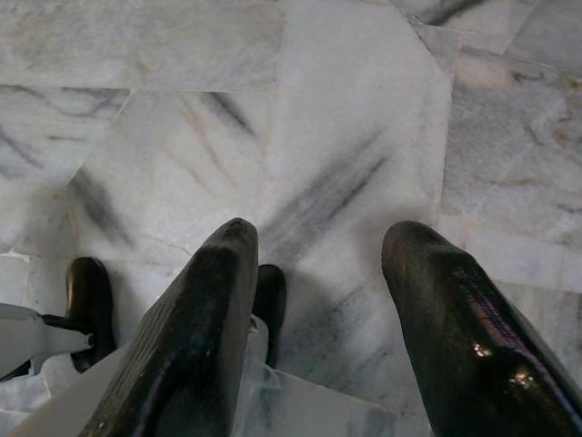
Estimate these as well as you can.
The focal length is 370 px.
Prompt: If I'm looking through this camera, how far away is point x=512, y=279? Roughly is fine. Don't use digits.
Response: Sixty-five centimetres

Prompt: What's the distance to point x=8, y=232 from the camera position? Roughly is fine. Don't use digits.
Response: Sixty-six centimetres

Prompt: distance point x=528, y=169 and point x=266, y=295
Roughly is fine. Don't use digits.
Response: Fifty-two centimetres

Prompt: Determine whether point x=528, y=169 is positioned at a distance of less than 30 centimetres from the camera. (yes/no)
Response: No

Prompt: Compute the depth of point x=482, y=46 in camera coordinates. Roughly is fine. Don't use digits.
Response: Sixty-eight centimetres

